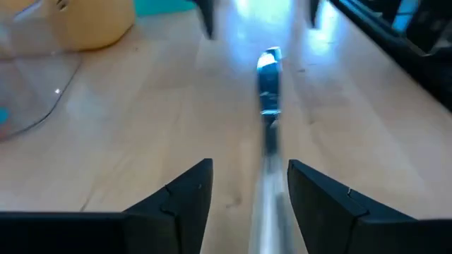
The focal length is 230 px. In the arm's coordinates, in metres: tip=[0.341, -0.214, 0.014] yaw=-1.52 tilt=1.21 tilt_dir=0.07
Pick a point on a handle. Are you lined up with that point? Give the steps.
Handle: at (270, 176)
Spot straight below the gripper: (249, 197)
Error right in the image ≈ 0.014 m
Error up in the image ≈ 0.012 m
Image right, in the arm's axes = (cos(yaw), sin(yaw)) = (cos(-1.52), sin(-1.52)) = (0.051, -0.999)
Image up, in the arm's axes = (-sin(yaw), cos(yaw)) = (0.999, 0.051)
Move = error right × image right + error up × image up = 0.014 × (0.051, -0.999) + 0.012 × (0.999, 0.051) = (0.013, -0.013) m
Goal = tip + move = (0.341, -0.214) + (0.013, -0.013) = (0.354, -0.227) m
Length of the move = √(0.013² + (-0.013)²) = 0.018 m
Lined up (within 0.02 m)? 0.018 < 0.02, so yes
